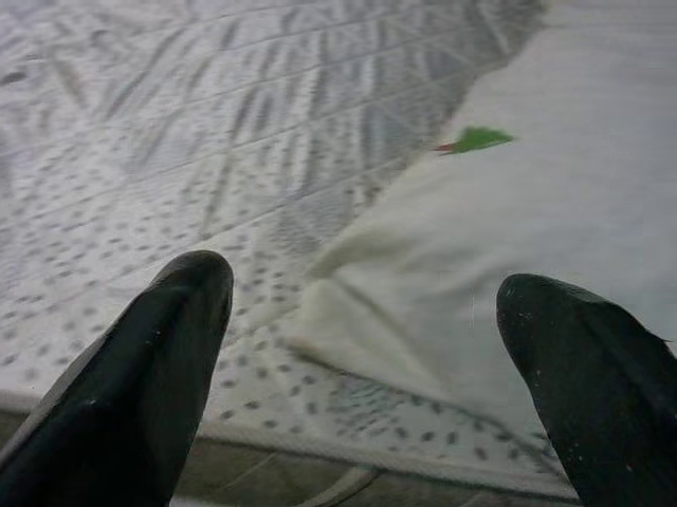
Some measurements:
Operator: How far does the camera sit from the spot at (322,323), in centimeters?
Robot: 30.6 cm
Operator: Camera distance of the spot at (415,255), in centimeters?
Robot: 27.3 cm
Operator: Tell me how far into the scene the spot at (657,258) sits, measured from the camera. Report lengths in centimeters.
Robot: 21.6 cm
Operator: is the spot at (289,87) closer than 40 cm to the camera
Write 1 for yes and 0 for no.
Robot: 0
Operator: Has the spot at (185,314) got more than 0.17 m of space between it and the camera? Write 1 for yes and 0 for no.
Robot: 0
